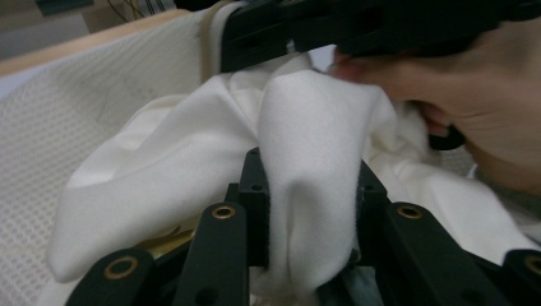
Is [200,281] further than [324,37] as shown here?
No

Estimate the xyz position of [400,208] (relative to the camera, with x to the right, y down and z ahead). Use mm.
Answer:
(34, 15, 72)

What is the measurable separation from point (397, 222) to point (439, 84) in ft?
0.284

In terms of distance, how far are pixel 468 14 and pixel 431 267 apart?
10.0 centimetres

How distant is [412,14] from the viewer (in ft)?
0.357

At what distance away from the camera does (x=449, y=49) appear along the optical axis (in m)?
0.124

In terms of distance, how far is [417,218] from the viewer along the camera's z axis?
0.069m

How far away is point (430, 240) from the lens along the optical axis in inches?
2.46

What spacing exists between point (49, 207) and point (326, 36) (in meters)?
0.199

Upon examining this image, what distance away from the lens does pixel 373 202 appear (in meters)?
0.077

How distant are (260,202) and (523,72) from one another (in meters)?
0.125

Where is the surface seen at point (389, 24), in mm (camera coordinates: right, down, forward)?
(49, -53, 113)

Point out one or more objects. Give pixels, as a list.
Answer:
- white cloth [193, 167]

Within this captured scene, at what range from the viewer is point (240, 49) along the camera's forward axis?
0.140 m

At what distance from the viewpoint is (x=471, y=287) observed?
0.168 feet

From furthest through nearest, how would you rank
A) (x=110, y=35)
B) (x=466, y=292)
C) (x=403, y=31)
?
(x=110, y=35) > (x=403, y=31) > (x=466, y=292)

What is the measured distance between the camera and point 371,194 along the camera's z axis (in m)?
0.076

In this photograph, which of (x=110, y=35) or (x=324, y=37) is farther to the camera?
(x=110, y=35)
